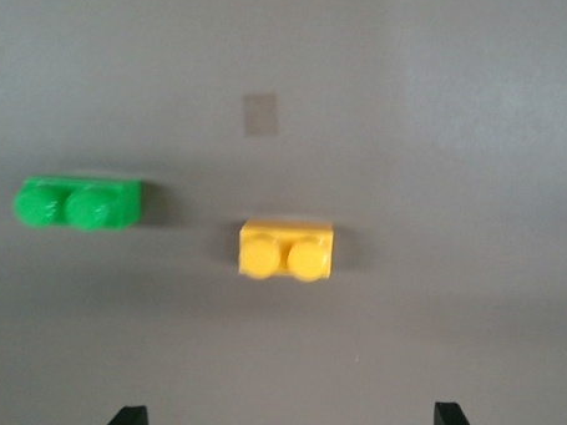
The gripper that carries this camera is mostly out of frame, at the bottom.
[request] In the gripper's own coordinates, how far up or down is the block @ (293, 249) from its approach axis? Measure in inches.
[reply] up 1.4 inches
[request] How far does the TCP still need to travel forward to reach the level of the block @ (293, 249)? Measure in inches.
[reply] around 6.1 inches
